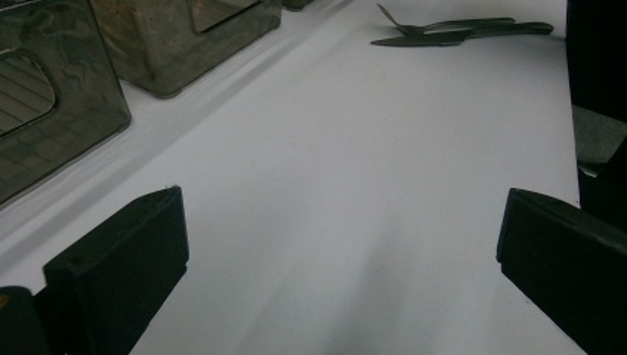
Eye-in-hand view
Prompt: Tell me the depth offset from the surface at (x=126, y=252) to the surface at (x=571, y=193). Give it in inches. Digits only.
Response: 5.6

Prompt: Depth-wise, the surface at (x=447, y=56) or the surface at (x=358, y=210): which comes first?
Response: surface at (x=358, y=210)

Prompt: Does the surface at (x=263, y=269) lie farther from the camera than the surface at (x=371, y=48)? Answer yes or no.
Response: No

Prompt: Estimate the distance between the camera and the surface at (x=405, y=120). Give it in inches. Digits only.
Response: 9.1

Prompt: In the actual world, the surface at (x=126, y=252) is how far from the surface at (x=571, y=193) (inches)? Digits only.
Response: 9.6

